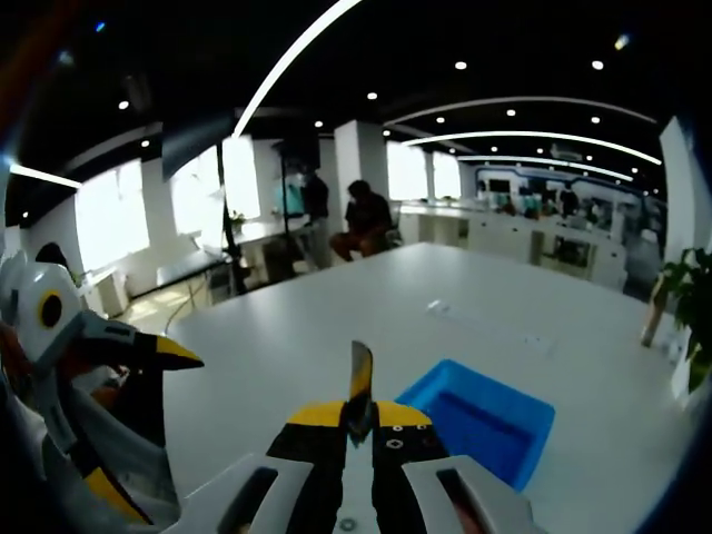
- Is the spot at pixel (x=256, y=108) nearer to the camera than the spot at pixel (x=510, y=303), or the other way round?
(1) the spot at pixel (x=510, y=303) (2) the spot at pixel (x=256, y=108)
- 1
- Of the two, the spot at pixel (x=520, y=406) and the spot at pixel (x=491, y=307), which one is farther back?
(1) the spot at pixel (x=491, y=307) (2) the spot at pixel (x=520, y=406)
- 1
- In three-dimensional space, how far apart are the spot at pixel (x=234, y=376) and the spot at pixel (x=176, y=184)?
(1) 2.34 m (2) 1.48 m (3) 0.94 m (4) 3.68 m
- 4
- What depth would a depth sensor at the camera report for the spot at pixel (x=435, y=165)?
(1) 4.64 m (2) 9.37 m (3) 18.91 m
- 1
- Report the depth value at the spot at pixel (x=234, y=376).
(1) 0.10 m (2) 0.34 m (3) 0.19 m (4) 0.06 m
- 2
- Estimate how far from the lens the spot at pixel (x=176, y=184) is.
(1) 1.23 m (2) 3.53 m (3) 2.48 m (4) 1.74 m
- 3
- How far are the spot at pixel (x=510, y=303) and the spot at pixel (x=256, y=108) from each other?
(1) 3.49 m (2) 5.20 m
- 1
